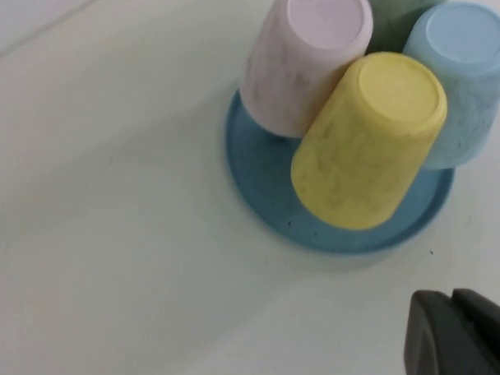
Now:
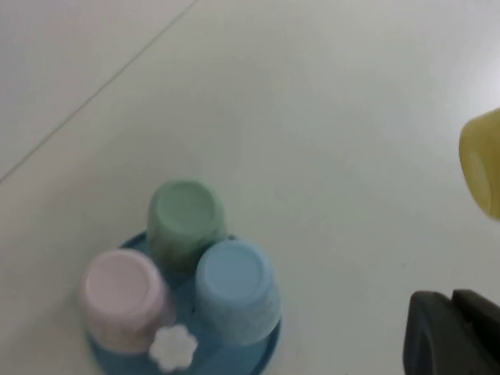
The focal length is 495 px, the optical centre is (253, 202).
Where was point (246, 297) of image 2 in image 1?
[484, 61]
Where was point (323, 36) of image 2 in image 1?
out of view
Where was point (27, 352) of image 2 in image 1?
[164, 146]
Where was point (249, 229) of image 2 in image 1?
hidden
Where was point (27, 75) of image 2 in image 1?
out of view
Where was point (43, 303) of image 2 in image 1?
[185, 101]
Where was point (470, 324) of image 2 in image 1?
on the gripper
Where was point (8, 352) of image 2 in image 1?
[143, 142]
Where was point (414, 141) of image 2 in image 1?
out of view
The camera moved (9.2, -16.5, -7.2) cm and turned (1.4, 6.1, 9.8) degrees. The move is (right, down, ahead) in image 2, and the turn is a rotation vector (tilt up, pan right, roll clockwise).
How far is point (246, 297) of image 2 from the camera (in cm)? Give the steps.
Same point in image 1: (484, 61)
Lens distortion: small
Without the rotation = (484, 61) rotated by (-1.4, -6.1, -9.8) degrees = (397, 48)
Disparity in y = 48 - 297 = -249 px
Pixels from centre = 48 - 202 = -154 px
Depth = (focal length * move down - pixels from centre * move ahead) / disparity = (495 * (-16.5) - (-154) * (-7.2)) / (-249) = (-8167.5 - 1108.8) / (-249) = -9276.3 / (-249) = 37.3 cm
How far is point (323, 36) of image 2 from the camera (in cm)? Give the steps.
Same point in image 1: out of view, so can't triangulate
Depth: about 69.1 cm
